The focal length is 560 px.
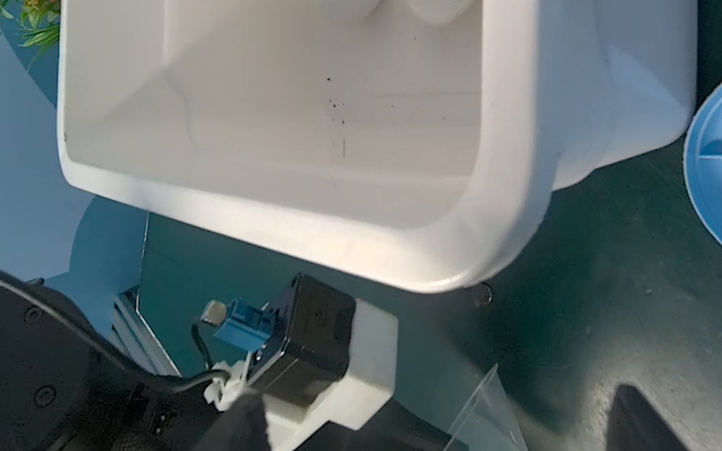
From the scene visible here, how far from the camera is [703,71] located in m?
0.220

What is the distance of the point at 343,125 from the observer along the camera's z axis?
403 mm

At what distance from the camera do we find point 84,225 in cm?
75.6

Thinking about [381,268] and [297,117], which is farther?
[297,117]

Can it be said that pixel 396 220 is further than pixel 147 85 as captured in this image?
No

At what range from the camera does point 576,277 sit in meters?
0.284

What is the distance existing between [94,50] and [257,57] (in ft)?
0.329

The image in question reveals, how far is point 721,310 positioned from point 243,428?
218 millimetres

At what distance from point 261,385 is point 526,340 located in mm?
157

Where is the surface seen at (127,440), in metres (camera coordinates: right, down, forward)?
(-0.089, 0.075, 0.253)

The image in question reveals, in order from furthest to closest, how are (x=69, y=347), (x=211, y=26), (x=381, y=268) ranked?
(x=211, y=26), (x=69, y=347), (x=381, y=268)

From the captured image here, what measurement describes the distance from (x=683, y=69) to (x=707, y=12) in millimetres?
33

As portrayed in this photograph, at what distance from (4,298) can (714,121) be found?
0.273m

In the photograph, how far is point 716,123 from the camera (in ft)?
0.701

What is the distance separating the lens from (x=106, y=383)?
22.9 cm

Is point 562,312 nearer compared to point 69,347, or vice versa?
point 69,347

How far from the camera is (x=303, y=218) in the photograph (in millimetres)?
157

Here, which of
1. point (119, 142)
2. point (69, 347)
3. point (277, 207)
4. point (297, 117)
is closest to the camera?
point (277, 207)

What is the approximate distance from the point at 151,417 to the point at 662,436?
0.219 meters

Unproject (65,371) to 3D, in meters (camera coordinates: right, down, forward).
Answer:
(-0.095, 0.042, 0.210)

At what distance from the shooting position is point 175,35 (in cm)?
36.3

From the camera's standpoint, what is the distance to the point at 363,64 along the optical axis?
0.382m

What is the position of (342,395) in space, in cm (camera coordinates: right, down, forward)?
(-0.5, 5.4, 21.9)
